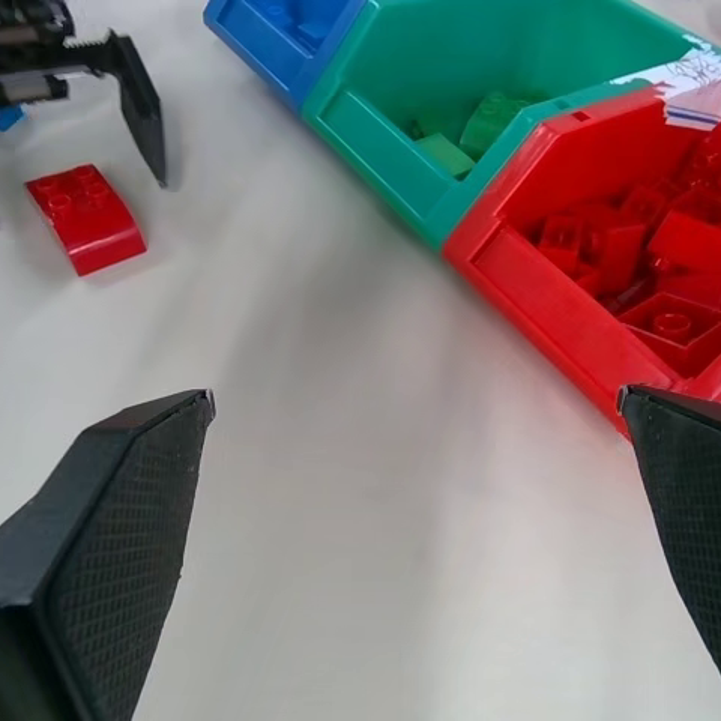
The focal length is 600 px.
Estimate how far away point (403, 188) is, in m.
0.258
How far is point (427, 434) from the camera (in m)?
0.226
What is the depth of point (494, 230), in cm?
23.0
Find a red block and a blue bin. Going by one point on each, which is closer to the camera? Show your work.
Red block: at (90, 218), depth ~ 25.7 cm
Blue bin: at (287, 38), depth ~ 30.6 cm
Depths: 25.7 < 30.6
Closer: red block
